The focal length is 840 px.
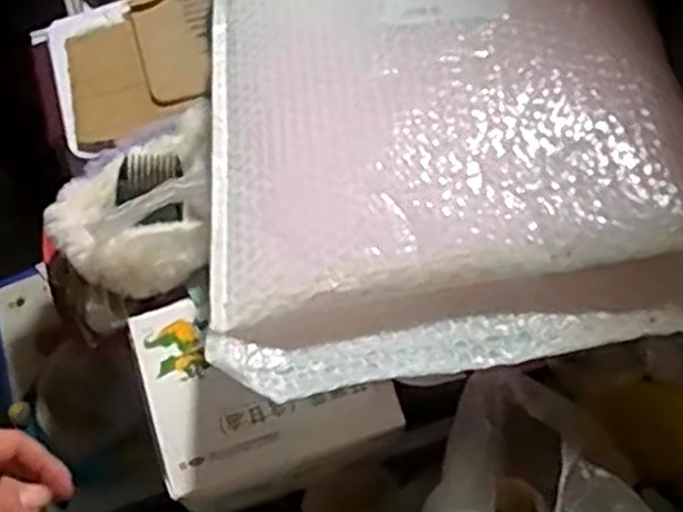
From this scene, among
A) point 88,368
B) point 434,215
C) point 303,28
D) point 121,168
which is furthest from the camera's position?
point 88,368

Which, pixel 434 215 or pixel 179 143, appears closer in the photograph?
pixel 434 215

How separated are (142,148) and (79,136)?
73mm

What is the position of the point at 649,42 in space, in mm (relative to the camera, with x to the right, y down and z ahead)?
(172, -121, 489)

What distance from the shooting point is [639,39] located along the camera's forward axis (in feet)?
1.597

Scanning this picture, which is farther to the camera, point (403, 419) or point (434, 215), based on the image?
point (403, 419)

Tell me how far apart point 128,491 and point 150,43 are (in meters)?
0.526

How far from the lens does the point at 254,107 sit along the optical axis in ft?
1.649

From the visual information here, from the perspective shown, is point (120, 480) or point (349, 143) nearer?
point (349, 143)

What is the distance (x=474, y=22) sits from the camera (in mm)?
488

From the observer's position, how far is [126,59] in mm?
656

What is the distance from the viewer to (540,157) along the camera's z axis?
0.442 metres

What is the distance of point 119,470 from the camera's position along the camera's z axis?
0.915 metres

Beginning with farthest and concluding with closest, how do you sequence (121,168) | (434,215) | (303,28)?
(121,168), (303,28), (434,215)

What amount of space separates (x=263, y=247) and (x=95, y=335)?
0.208 meters

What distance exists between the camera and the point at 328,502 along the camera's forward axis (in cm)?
77.9

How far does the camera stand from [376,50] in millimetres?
485

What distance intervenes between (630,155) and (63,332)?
666 millimetres

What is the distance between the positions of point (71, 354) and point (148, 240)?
393 millimetres

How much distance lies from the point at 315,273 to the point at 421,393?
0.138m

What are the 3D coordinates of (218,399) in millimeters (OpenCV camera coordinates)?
(-83, 94, 557)

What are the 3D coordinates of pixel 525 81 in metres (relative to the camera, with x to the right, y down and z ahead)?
(0.098, -0.095, 0.462)

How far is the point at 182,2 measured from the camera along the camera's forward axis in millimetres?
659
